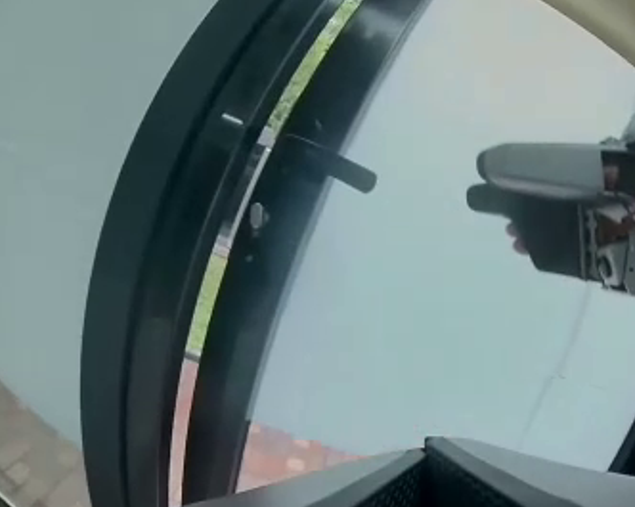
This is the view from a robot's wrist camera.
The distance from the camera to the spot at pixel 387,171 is 339 mm.
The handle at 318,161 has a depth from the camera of 333 mm.
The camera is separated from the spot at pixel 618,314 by 269 mm.
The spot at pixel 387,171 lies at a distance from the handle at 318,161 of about 82 mm.
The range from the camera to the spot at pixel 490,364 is 307 mm.
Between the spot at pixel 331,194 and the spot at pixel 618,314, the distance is 459 mm.
